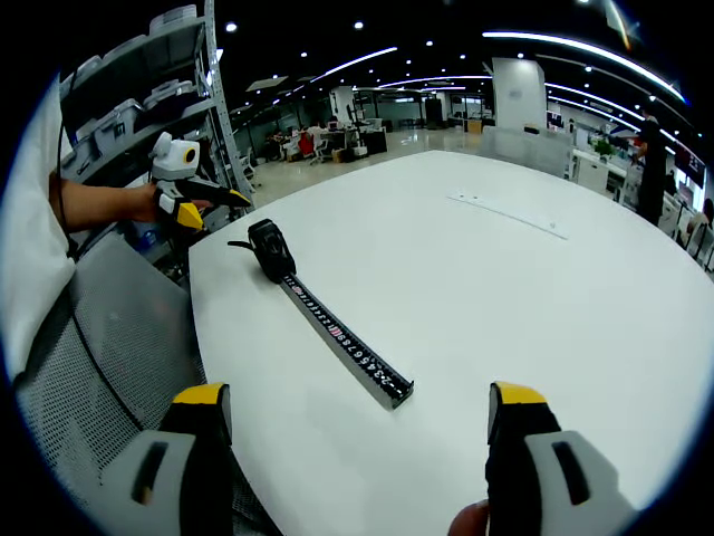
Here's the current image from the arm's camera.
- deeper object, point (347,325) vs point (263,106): Point (263,106).
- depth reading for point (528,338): 20.2 cm.
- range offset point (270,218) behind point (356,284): 26.1 cm.
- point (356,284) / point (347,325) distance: 7.1 cm.
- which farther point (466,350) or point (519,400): Point (466,350).
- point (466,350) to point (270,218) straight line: 55.2 cm.
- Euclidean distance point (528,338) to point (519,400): 16.7 cm.
